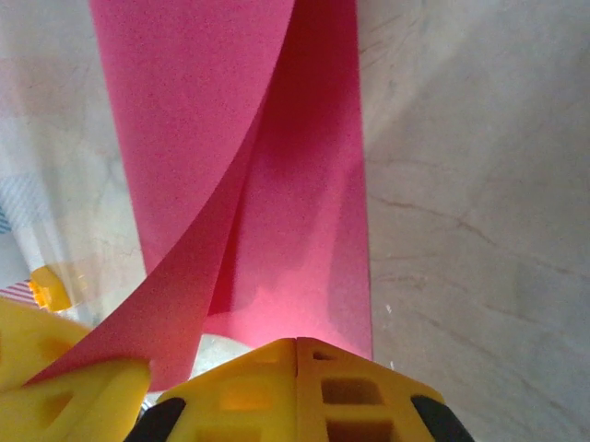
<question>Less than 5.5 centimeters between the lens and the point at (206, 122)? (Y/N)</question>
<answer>N</answer>
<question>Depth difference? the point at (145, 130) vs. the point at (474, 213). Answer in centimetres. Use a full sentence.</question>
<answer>How much farther the point at (145, 130) is than the point at (474, 213) from the camera: 7.1 centimeters.</answer>
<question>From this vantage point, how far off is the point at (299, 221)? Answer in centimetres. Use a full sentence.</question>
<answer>From the viewpoint of this photo, the point at (299, 221) is 9.3 centimeters away.</answer>
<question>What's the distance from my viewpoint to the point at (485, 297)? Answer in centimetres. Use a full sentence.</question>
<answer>The camera's distance to the point at (485, 297) comes out to 6.7 centimeters.</answer>
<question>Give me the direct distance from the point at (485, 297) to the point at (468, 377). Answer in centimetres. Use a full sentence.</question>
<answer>The distance from the point at (485, 297) to the point at (468, 377) is 2.0 centimeters.</answer>
